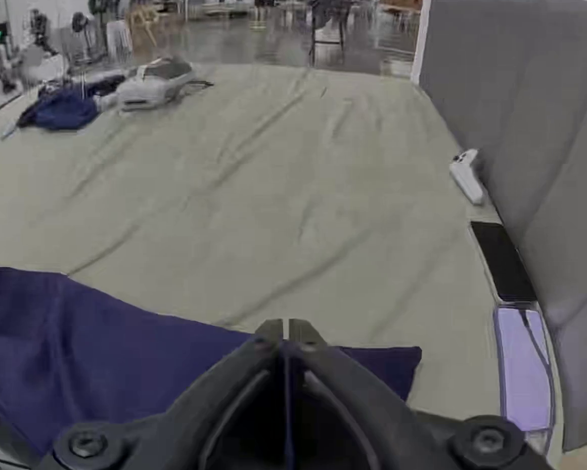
Which is the far one, the spot at pixel (211, 217) or the spot at pixel (96, 119)?
[A] the spot at pixel (211, 217)
[B] the spot at pixel (96, 119)
B
I want to know how far the spot at pixel (198, 69) is from the camera.
[A] 59 inches
[B] 36 inches
[C] 96 inches
[D] 156 inches
B
The spot at pixel (211, 123) and the spot at pixel (156, 179): distance?
[A] 2 inches
[B] 9 inches
[C] 5 inches
[D] 3 inches
B
Can you tell how far the spot at pixel (91, 202) is from the camera?
[A] 23 inches
[B] 16 inches
B
Where along the depth axis is the spot at pixel (361, 142), counting from the camera?
[A] 13 inches
[B] 22 inches
B
The spot at pixel (156, 179) or the spot at pixel (211, 123): which one is farther away from the camera?
[A] the spot at pixel (211, 123)
[B] the spot at pixel (156, 179)
A
Determine the distance from the spot at pixel (91, 202) to the spot at pixel (198, 69).
[A] 313 inches
[B] 144 inches
[C] 30 inches
[D] 66 inches
C
